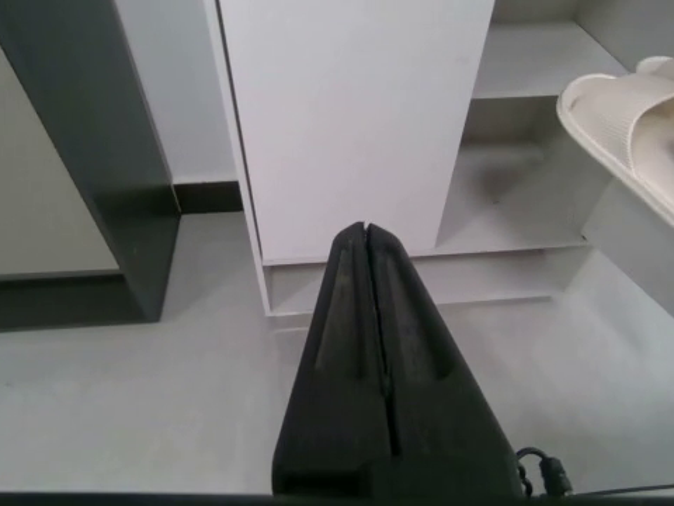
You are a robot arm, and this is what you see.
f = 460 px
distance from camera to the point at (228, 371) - 0.600 metres
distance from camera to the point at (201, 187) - 0.760 metres
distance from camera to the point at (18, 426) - 0.545 metres
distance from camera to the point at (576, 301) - 0.689 metres
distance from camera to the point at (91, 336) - 0.628 metres
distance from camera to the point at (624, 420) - 0.573 metres
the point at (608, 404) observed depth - 0.587 metres
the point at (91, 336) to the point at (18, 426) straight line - 0.135 metres
